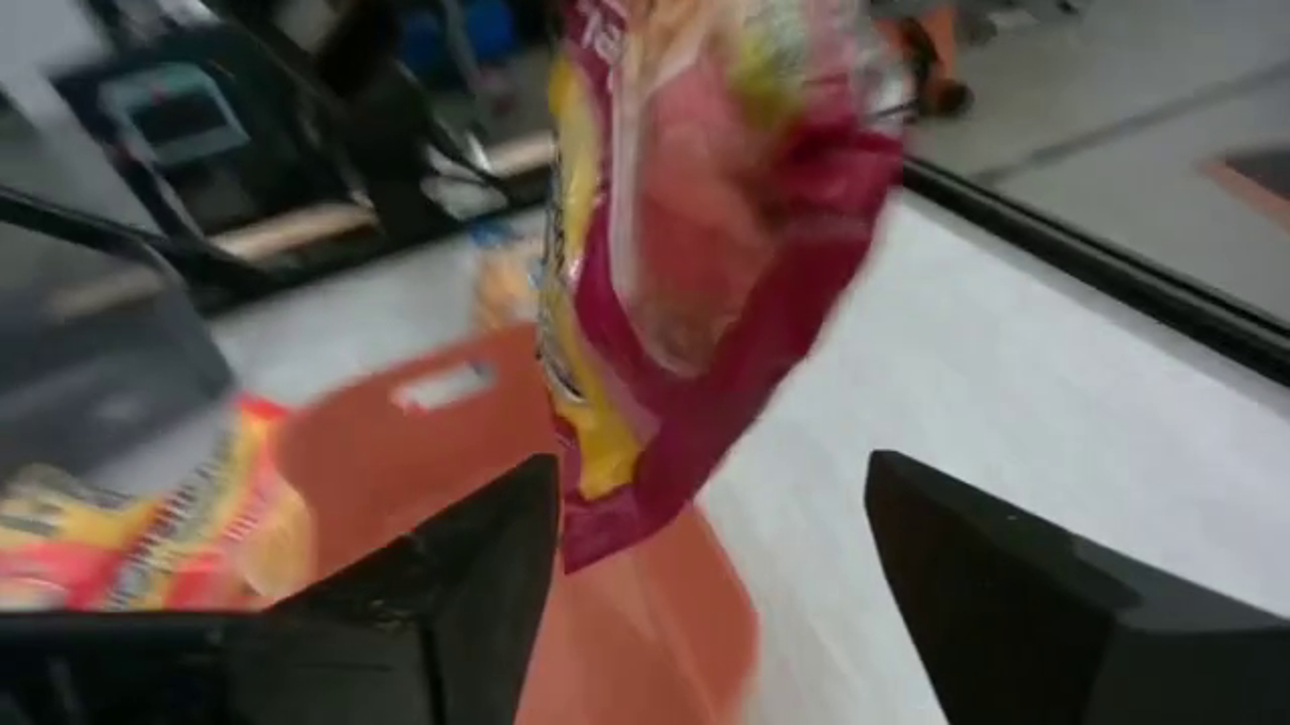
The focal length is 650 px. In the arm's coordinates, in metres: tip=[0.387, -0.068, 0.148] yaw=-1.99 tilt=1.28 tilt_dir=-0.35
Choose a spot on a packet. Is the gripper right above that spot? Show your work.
Packet: at (686, 240)
Spot straight below the gripper: (711, 476)
Gap right in the picture ≈ 0.004 m
Gap up in the picture ≈ -0.006 m (as if seen from straight overhead; perspective puts the point's pixel above the landing spot)
Picture right, in the arm's axes = (cos(yaw), sin(yaw)) = (cos(-1.99), sin(-1.99)) = (-0.407, -0.913)
Picture up, in the arm's axes = (-sin(yaw), cos(yaw)) = (0.913, -0.407)
Move = gap right × picture right + gap up × picture up = 0.004 × (-0.407, -0.913) + (-0.006) × (0.913, -0.407) = (-0.007, -0.001) m
New position = tip + move = (0.387, -0.068) + (-0.007, -0.001) = (0.380, -0.069) m
Distance to move = √((-0.007)² + (-0.001)²) = 0.007 m
Lined up (within 0.02 m)? 0.007 < 0.02, so yes
